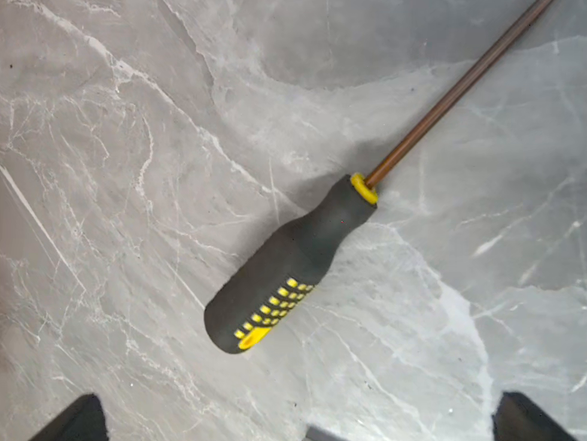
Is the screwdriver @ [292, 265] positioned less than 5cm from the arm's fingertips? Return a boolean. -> False
